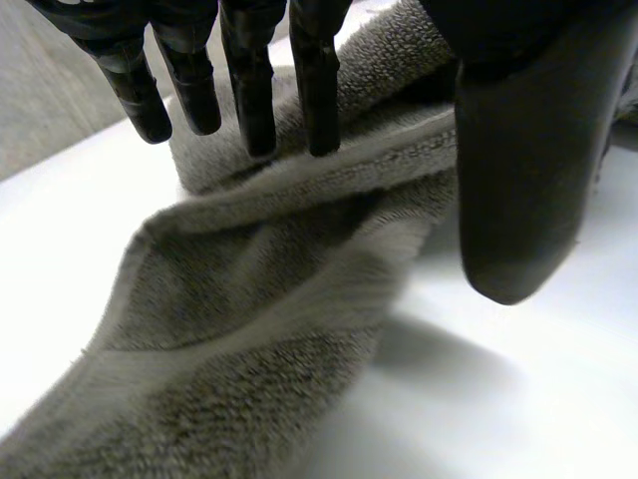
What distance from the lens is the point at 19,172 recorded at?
0.545 m

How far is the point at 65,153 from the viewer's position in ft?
1.848

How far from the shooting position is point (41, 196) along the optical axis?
0.474 metres

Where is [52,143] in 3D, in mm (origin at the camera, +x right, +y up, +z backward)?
(-390, 145, -565)

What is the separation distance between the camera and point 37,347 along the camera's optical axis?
0.297 m

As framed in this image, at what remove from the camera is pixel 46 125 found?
21.86 inches

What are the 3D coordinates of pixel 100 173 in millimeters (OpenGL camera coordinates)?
(-279, 88, -493)

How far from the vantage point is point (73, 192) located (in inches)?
18.49

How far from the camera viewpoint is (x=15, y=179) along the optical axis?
1.726ft

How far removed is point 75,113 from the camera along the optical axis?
0.575 m

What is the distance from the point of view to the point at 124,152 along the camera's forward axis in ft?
1.731

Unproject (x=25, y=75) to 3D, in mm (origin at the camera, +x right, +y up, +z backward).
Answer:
(-399, 227, -526)

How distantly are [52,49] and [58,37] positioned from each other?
1.9 cm
